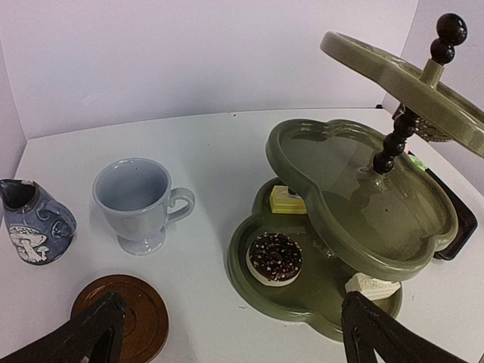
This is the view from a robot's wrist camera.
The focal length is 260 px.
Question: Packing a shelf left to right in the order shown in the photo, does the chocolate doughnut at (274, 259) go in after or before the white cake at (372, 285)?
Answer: before

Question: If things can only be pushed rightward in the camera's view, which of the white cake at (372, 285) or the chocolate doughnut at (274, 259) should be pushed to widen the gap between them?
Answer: the white cake

